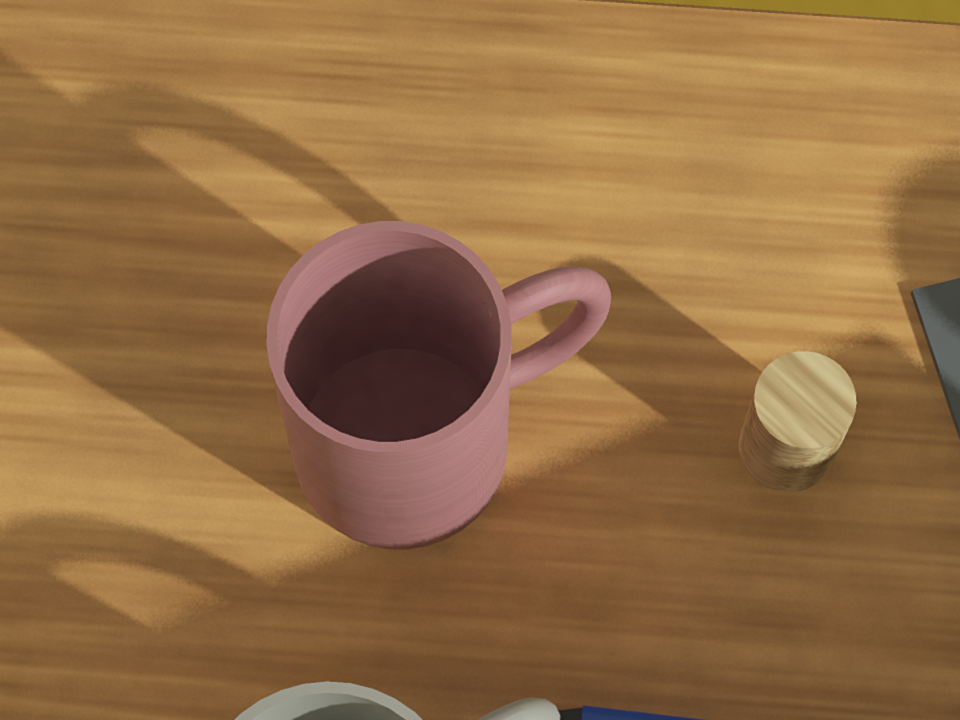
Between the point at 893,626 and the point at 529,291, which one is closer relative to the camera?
the point at 529,291

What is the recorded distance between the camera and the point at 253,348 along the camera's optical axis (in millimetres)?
826

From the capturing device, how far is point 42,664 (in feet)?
2.602

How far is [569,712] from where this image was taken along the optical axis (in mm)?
780

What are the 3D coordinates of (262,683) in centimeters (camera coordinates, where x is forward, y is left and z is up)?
(79.1, 6.7, -10.0)

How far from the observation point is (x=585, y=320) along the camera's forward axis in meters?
0.773

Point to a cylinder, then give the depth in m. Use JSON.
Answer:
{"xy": [796, 421], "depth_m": 0.767}

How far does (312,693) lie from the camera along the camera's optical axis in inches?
26.79

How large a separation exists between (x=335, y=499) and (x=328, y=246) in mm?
87

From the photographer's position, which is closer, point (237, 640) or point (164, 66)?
point (237, 640)

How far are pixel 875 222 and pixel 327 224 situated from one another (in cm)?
18.0

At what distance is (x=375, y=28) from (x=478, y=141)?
0.177 feet

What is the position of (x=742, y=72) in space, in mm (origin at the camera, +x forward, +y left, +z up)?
(857, -88, 96)

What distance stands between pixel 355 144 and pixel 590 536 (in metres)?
0.154

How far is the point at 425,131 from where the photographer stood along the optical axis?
0.850 m

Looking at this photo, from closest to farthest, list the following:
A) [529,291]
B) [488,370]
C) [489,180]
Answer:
[529,291] → [488,370] → [489,180]

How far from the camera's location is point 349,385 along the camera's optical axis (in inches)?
32.20

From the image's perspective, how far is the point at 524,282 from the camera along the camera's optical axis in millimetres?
735
